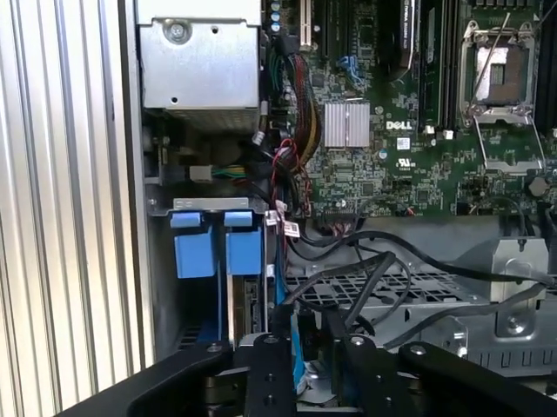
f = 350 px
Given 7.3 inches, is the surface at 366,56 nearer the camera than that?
no
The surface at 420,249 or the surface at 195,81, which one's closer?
the surface at 195,81
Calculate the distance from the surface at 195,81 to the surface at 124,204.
about 8.5 inches
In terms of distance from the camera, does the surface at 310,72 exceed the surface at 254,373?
yes
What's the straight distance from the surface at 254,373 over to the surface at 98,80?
about 13.7 inches
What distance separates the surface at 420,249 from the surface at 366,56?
about 8.1 inches
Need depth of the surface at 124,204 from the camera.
about 14.0 inches
